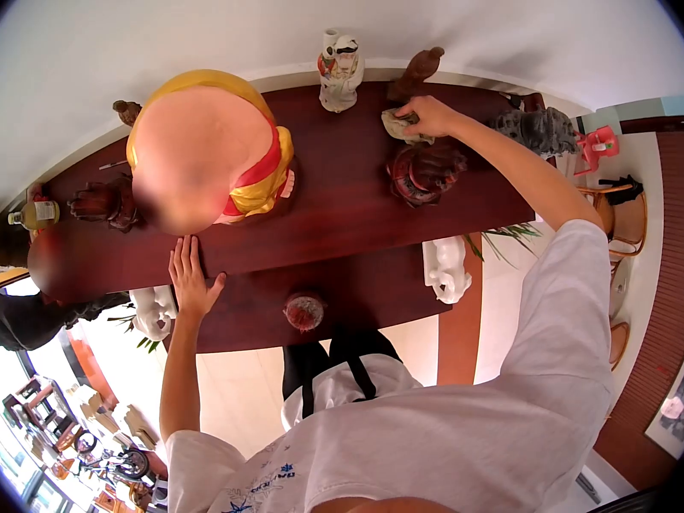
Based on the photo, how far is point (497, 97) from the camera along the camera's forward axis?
553mm

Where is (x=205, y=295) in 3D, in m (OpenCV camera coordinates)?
(-0.292, 0.086, 0.510)

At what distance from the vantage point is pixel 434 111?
14.90 inches

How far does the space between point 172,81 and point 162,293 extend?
0.818 metres

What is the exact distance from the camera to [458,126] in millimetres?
355

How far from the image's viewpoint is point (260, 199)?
25.5 centimetres

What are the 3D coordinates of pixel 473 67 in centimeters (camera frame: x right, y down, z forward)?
(31.7, -44.2, 44.3)

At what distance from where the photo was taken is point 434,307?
2.907 ft

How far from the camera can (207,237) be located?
51.9 centimetres

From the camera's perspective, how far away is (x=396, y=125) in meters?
0.497

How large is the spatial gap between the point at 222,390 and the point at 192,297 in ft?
5.127

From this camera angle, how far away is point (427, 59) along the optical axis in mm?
335

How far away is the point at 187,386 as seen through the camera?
14.58 inches

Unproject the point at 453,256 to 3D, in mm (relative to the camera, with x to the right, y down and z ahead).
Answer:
(315, 2, 701)

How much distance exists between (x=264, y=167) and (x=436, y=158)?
0.907 feet
